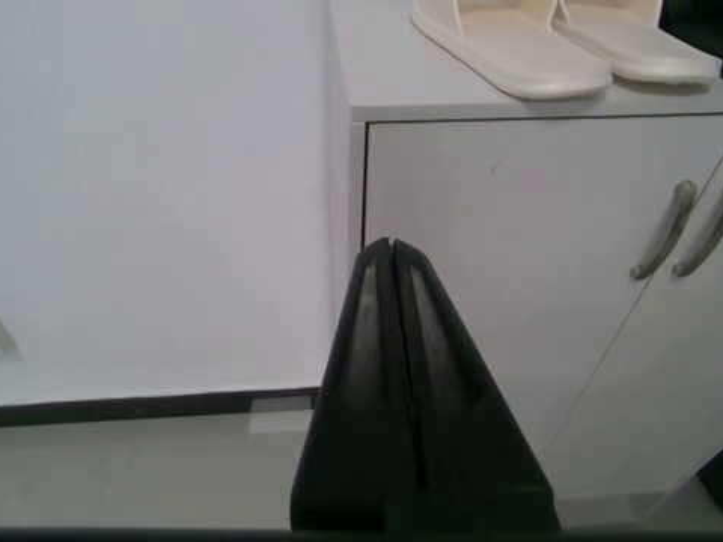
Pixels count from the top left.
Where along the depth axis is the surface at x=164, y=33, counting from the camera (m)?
0.555

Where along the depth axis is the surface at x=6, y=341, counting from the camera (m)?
0.814

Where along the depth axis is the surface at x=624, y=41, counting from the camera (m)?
0.355

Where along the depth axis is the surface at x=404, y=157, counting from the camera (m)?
0.335

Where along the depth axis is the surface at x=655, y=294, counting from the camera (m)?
0.473

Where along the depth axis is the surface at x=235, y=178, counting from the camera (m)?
0.673

